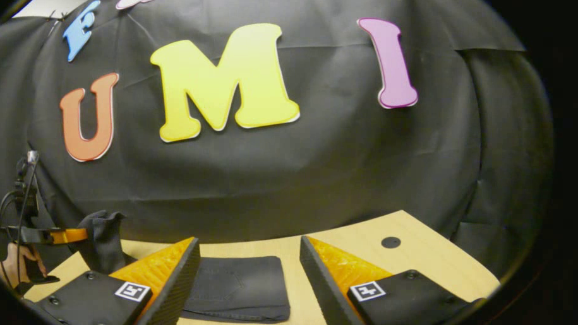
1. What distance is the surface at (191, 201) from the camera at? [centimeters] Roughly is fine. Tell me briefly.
Roughly 51 cm from the viewpoint.
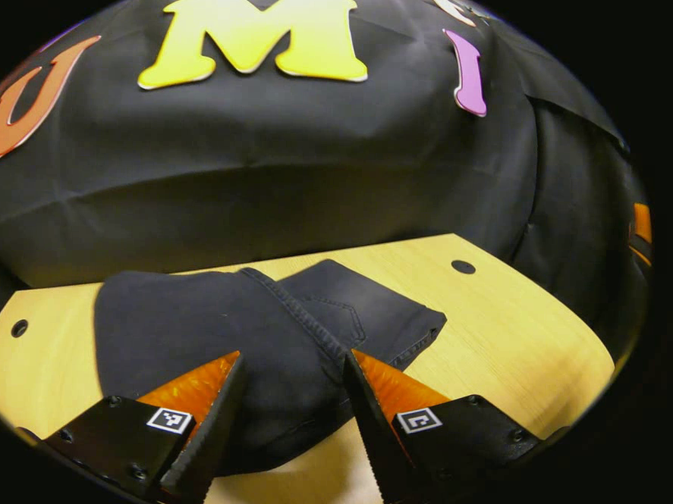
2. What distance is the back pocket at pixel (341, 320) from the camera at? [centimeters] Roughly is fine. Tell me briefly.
Roughly 25 cm from the viewpoint.
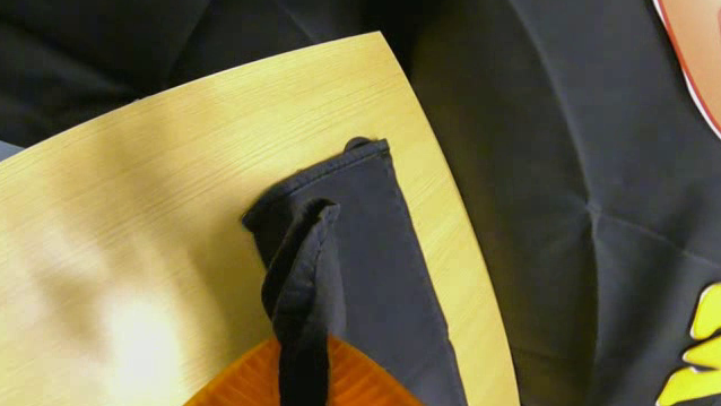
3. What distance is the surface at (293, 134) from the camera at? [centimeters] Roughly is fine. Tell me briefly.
Roughly 32 cm from the viewpoint.
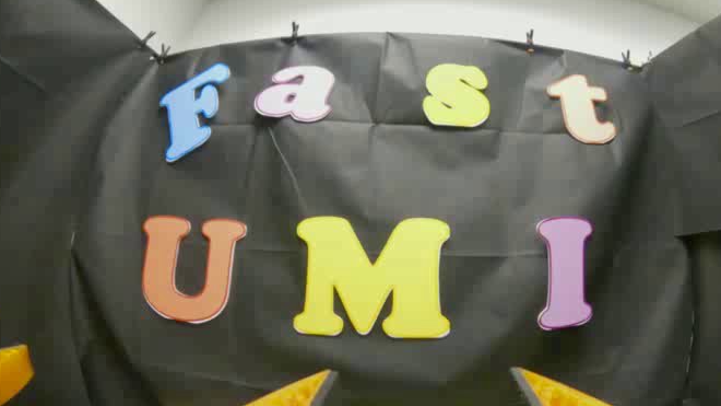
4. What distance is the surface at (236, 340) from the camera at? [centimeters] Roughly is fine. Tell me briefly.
Roughly 86 cm from the viewpoint.
